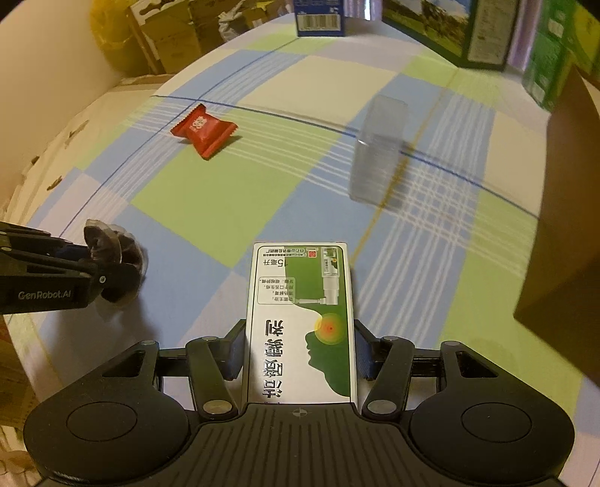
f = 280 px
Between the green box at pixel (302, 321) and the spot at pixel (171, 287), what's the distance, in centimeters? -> 11.5 centimeters
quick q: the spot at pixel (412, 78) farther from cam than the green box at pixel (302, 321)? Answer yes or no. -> yes
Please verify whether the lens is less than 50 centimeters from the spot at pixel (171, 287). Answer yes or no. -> yes
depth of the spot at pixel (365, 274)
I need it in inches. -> 7.2 inches
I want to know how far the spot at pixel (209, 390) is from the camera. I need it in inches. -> 2.5 inches
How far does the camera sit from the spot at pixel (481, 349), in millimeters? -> 147 millimeters
